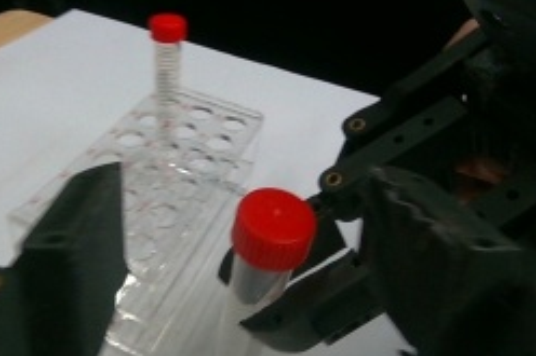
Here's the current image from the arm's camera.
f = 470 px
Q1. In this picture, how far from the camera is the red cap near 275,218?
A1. 4.7 in

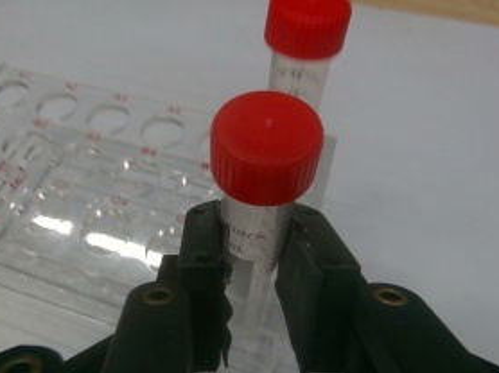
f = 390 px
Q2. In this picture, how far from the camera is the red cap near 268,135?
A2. 2.2 in

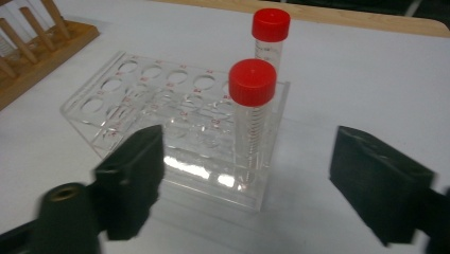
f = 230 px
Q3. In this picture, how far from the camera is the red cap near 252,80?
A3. 3.7 in

